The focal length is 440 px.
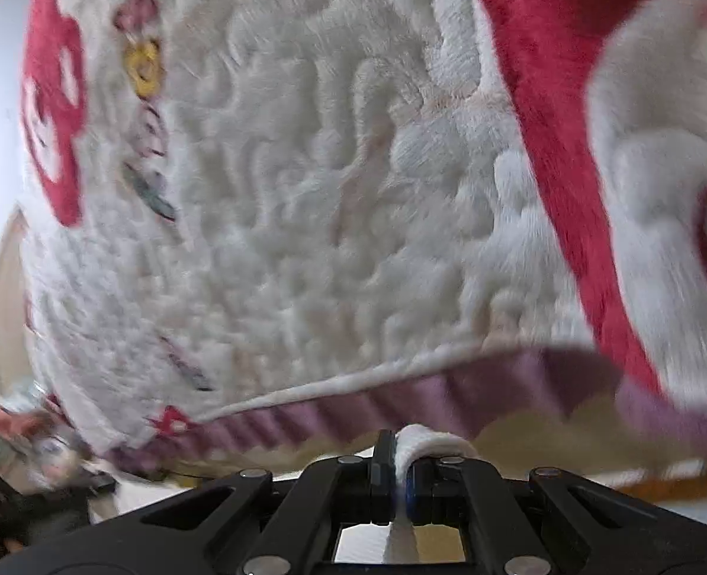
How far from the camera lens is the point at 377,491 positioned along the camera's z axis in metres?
0.088

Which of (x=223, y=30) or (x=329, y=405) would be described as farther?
(x=329, y=405)

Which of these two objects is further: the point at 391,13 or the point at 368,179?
the point at 368,179

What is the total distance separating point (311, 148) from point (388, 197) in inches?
1.49

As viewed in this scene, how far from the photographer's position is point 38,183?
0.370 meters

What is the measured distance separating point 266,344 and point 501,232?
0.181 m

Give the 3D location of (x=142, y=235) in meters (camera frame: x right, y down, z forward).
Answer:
(-0.146, -0.039, 0.279)

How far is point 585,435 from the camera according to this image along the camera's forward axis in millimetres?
201

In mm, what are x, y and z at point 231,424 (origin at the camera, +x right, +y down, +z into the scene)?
(-126, 135, 419)

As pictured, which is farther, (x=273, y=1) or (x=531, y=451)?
(x=531, y=451)

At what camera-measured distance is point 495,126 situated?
12.7 cm

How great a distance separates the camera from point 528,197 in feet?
0.439

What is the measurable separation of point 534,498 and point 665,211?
71mm

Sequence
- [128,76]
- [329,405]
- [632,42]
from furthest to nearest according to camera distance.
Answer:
[329,405] → [128,76] → [632,42]

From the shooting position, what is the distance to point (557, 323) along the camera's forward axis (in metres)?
0.157

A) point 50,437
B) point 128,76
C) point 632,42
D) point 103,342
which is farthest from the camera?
point 50,437

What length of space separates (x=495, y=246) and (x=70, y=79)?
0.952ft

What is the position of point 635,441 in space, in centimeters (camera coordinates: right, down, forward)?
(14.7, 7.7, 18.6)

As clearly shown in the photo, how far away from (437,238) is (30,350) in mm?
1209

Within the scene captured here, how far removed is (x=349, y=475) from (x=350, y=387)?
6.89 inches

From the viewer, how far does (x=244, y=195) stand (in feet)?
0.686

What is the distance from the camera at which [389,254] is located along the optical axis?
18.9 cm

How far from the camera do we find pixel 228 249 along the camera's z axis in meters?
0.239
